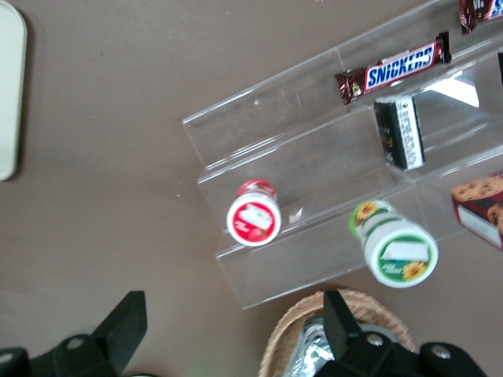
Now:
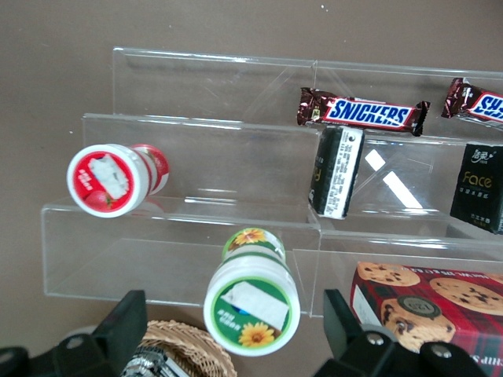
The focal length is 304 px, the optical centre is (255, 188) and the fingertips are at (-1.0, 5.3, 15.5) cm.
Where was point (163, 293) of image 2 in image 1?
[320, 274]
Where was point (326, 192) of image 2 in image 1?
[403, 153]
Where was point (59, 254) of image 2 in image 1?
[241, 281]
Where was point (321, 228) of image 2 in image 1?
[410, 179]
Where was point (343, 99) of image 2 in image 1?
[373, 67]
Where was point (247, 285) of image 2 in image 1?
[394, 244]
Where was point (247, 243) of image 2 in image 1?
[369, 216]
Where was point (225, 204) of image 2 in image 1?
[327, 194]
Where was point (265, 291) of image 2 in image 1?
[407, 242]
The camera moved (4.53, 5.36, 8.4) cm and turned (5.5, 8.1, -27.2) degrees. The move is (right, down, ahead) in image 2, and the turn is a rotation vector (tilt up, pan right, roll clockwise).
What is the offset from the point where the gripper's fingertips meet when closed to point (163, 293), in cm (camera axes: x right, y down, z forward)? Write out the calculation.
In image 1: (320, 274)
Lens distortion: small
With the camera's turn undone = (320, 274) rotated by (-5.5, -8.1, 27.2) degrees = (225, 315)
Disparity in x = 225 − 163 = 62 px
Pixels from centre = 225 − 255 = -30 px
Depth = (focal length × move right − pixels from centre × move ahead) ÷ disparity = (304 × 4.53 − (-30) × 8.4) ÷ 62 = (1377.12 − (-252)) ÷ 62 = 1629.12 ÷ 62 = 26.3 cm
Right of the camera = (x − centre x) × depth ÷ focal length = (163 − 255) × 26.3 ÷ 304 = -8.0 cm
Down from the camera = (y − centre y) × depth ÷ focal length = (293 − 188) × 26.3 ÷ 304 = 9.1 cm
From the fingertips = (right, down, depth) − fingertips = (-8.0, 9.1, 26.3) − (-1.0, 5.3, 15.5) = (-7.0, 3.8, 10.8) cm
Between the fingers? no
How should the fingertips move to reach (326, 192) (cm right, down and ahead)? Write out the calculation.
In image 1: (403, 153)
Lens distortion: small
With the camera's turn undone = (403, 153) rotated by (-5.5, -8.1, 27.2) degrees = (348, 240)
Disparity in y = 240 − 192 = 48 px
Pixels from centre = 240 − 188 = 52 px
Depth = (focal length × move down − pixels from centre × move ahead) ÷ disparity = (304 × 5.36 − 52 × 8.4) ÷ 48 = (1629.44 − 436.8) ÷ 48 = 1192.64 ÷ 48 = 24.8 cm
Right of the camera = (x − centre x) × depth ÷ focal length = (326 − 255) × 24.8 ÷ 304 = 5.8 cm
Down from the camera = (y − centre y) × depth ÷ focal length = (192 − 188) × 24.8 ÷ 304 = 0.3 cm
From the fingertips = (right, down, depth) − fingertips = (5.8, 0.3, 24.8) − (-1.0, 5.3, 15.5) = (6.8, -5.0, 9.3) cm
Between the fingers? no
